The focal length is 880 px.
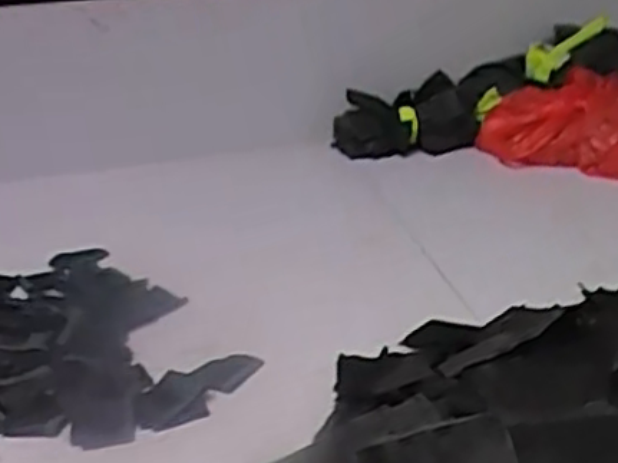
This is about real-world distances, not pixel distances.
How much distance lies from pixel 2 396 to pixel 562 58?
0.963 meters

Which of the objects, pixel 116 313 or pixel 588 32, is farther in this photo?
pixel 588 32

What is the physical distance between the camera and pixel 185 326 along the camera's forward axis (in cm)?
85.7

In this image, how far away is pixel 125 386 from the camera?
2.433 ft

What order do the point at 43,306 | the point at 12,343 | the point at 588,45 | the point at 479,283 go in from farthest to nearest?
1. the point at 479,283
2. the point at 588,45
3. the point at 43,306
4. the point at 12,343

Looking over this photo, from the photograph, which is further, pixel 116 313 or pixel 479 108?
pixel 479 108

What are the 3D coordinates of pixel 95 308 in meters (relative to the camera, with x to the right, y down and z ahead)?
(-0.206, 0.076, 0.871)

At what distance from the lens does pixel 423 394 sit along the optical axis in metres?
0.604

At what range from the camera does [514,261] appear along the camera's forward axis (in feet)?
4.790

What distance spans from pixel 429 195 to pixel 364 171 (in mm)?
111

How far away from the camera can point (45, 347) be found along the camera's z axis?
79.6cm

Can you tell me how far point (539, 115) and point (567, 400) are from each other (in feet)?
2.567

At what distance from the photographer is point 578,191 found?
49.59 inches

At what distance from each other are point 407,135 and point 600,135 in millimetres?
301

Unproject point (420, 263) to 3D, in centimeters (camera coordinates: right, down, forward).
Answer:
(18.6, 5.2, 144.6)

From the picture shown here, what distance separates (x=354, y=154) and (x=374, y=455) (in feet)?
2.964

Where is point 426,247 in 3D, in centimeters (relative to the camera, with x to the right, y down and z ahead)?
(19.6, 2.6, 144.8)

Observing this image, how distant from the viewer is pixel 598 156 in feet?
3.857

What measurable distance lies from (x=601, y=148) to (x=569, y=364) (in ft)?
2.207

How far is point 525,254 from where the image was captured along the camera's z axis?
4.722 feet

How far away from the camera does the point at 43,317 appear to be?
83.8cm

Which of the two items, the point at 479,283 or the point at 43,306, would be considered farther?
the point at 479,283

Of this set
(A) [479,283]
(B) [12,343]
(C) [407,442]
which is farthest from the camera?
(A) [479,283]
